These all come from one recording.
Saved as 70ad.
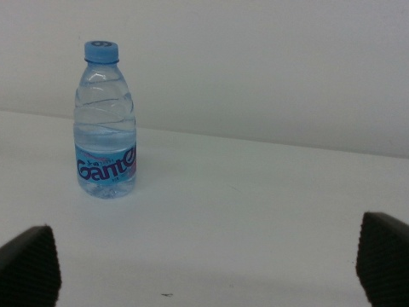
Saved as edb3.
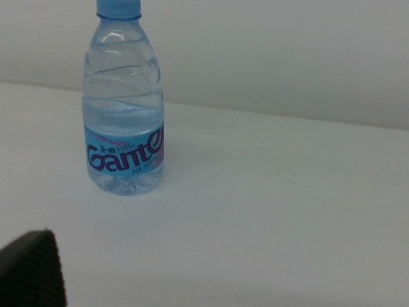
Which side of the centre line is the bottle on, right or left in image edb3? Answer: left
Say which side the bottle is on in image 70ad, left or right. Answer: left
